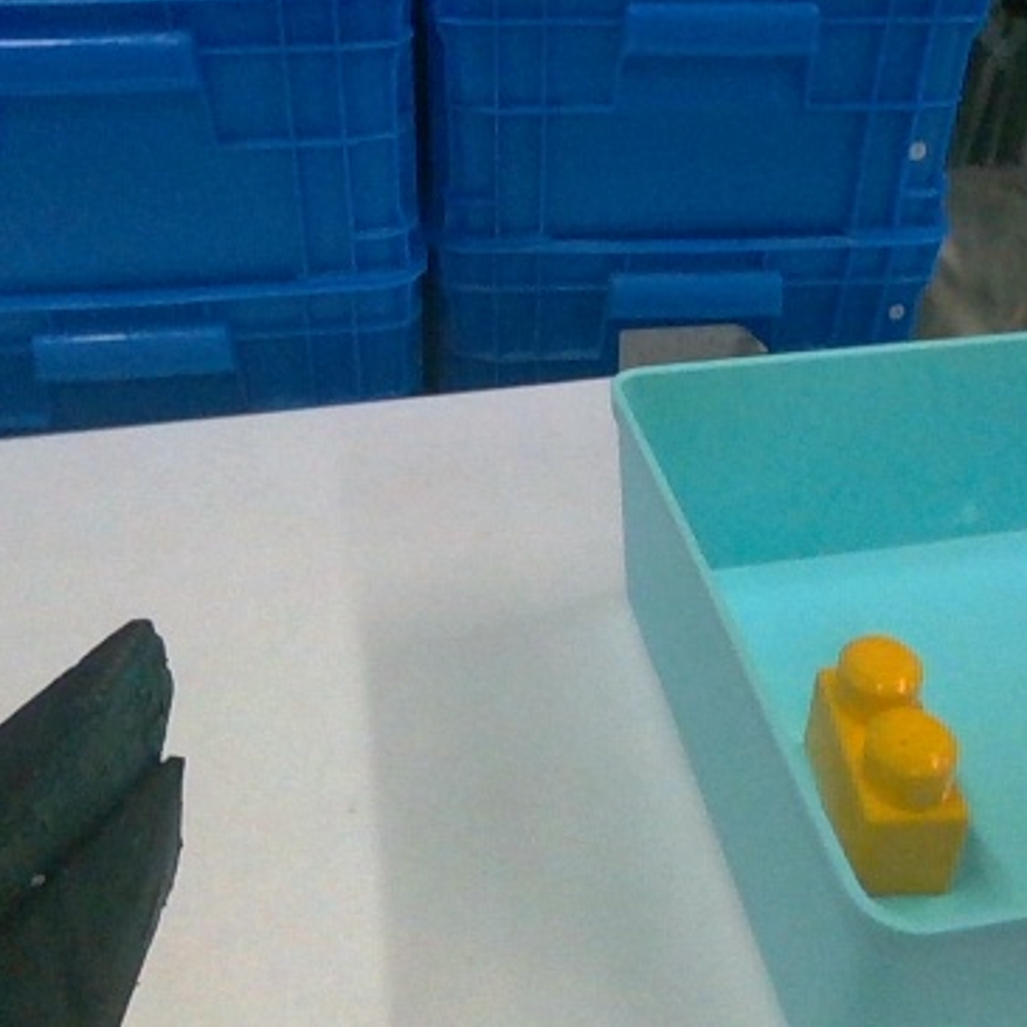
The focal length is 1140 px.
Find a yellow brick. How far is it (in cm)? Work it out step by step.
Position in the image: (890, 769)
Edges: (846, 644), (929, 892)
Span in the image = √((929 − 846)² + (892 − 644)²) = 262 px
Real span ≈ 7.7 cm
Distance = focal length × real span / span in the image = 1140 × 7.7 / 262 = 33.5 cm
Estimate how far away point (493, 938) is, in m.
0.343
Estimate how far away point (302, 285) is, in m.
0.619
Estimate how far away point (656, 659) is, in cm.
43.2
